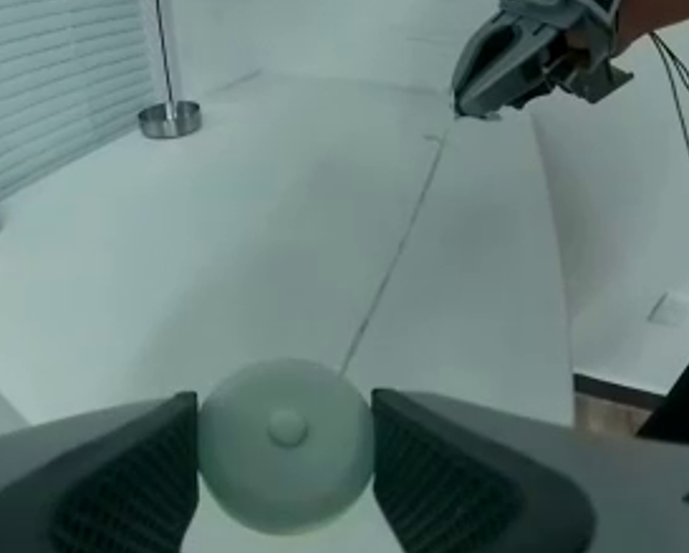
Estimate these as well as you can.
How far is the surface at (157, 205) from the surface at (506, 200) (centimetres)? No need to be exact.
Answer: From the surface at (157, 205) to the surface at (506, 200) it is 40 centimetres.
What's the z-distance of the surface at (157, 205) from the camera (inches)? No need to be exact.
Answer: Seen from the camera, the surface at (157, 205) lies at a depth of 15 inches.
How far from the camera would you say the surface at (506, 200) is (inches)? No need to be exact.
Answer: The camera sees the surface at (506, 200) at a depth of 17 inches.
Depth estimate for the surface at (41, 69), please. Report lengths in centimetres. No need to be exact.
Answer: Looking through the camera, the surface at (41, 69) is about 38 centimetres away.
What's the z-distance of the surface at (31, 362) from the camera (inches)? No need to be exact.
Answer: The z-distance from the camera to the surface at (31, 362) is 9 inches.
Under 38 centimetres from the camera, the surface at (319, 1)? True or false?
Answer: False
